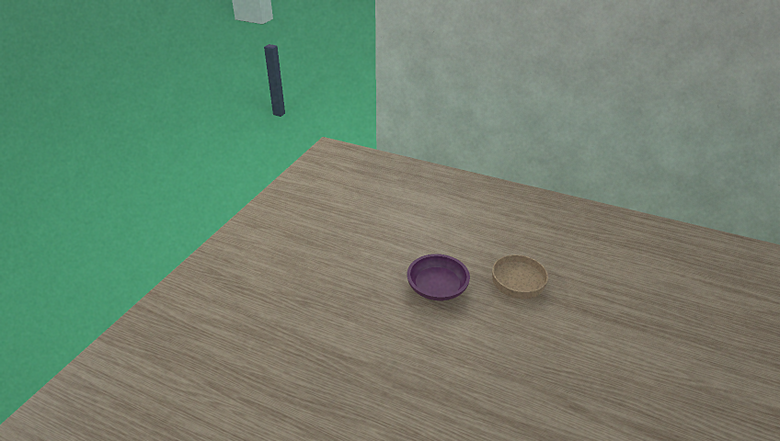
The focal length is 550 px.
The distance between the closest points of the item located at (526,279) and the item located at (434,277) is 30 millimeters.
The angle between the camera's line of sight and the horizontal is 38 deg.
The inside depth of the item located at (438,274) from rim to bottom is 13 millimeters.
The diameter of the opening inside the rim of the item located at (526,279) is 64 millimeters.
